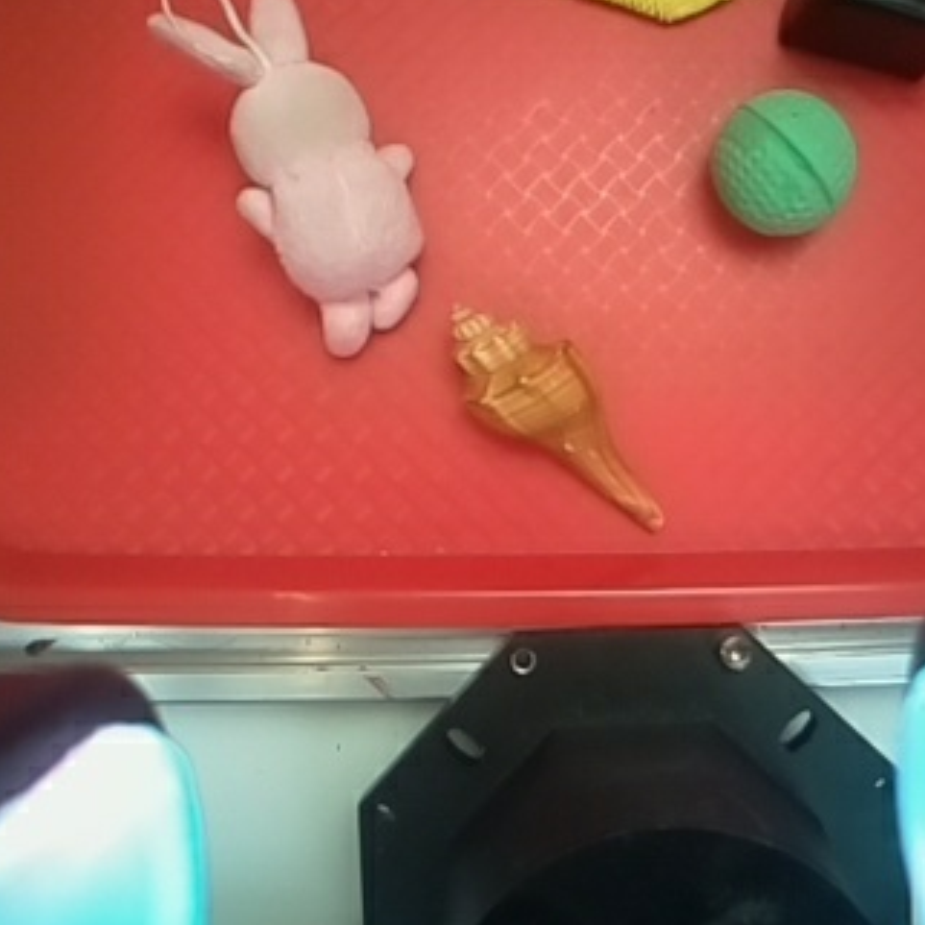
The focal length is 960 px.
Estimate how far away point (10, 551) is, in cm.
27.6
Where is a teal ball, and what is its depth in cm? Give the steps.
Position in the image: (779, 162)
Endpoints: (734, 214), (836, 112)
Apparent span = √((836 − 734)² + (214 − 112)²) = 144 px
Real span ≈ 3.9 cm
Distance from the camera = focal length × real span ÷ apparent span = 960 × 3.9 ÷ 144 = 26.0 cm
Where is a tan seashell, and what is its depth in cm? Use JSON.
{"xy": [543, 404], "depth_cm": 26.4}
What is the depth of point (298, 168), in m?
0.25
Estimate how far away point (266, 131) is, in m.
0.25
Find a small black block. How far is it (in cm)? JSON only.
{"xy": [891, 1], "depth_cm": 26.1}
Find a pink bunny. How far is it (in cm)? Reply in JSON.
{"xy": [324, 188], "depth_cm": 25.3}
